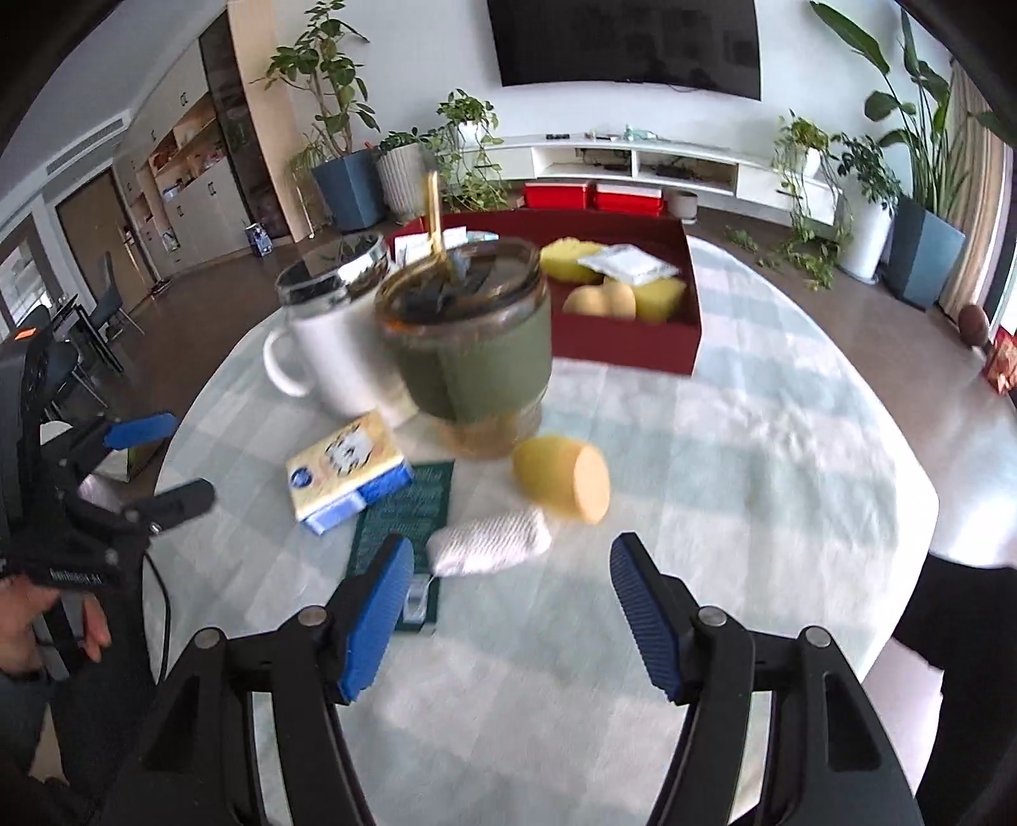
Q: Scanning this photo from top to bottom, which of the white knitted roll or the yellow sponge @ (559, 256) do you reach last?
A: The white knitted roll
Q: If a ripple spread out evenly in all directions from the camera, which object would it pass second, the yellow sponge or the white knitted roll?
A: The yellow sponge
